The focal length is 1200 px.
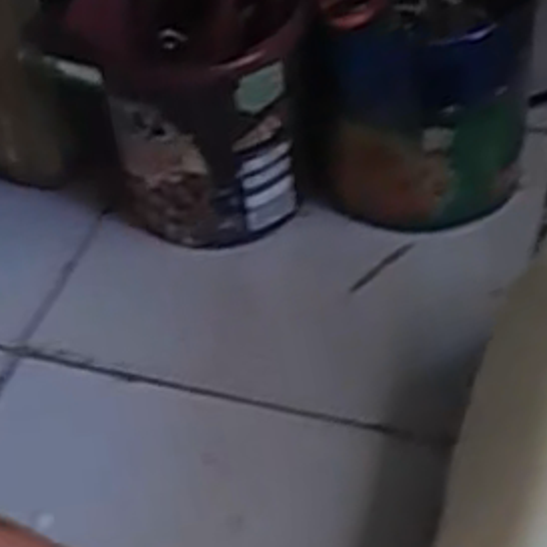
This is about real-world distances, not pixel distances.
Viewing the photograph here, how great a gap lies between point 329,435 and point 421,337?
91 mm

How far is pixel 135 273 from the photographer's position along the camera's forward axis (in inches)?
31.90

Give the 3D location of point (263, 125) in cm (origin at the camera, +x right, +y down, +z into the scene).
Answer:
(-0.6, -9.5, 76.4)

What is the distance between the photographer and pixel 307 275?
808 mm

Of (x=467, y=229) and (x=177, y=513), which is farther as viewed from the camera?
(x=467, y=229)

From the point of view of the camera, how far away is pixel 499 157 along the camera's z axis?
792mm

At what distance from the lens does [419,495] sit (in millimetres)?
712

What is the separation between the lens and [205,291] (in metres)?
0.799

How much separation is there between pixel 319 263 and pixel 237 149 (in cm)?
10.0

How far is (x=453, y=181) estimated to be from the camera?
79.8 centimetres

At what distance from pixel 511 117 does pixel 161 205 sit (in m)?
0.239

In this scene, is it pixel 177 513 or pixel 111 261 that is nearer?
pixel 177 513

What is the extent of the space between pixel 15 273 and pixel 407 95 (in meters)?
0.287

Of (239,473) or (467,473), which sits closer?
(467,473)

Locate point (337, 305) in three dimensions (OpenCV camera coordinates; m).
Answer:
(0.041, 0.020, 0.789)

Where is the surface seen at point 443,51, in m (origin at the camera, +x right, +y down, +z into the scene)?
(0.104, -0.136, 0.731)

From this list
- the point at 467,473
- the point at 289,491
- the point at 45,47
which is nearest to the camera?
the point at 467,473

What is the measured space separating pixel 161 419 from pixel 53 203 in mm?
208

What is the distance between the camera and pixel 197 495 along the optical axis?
0.723 meters

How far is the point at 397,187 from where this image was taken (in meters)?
0.804

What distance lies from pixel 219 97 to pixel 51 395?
21.0 cm

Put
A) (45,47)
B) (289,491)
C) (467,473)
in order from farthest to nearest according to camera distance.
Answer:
(45,47) > (289,491) > (467,473)

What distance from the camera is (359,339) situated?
2.522 ft
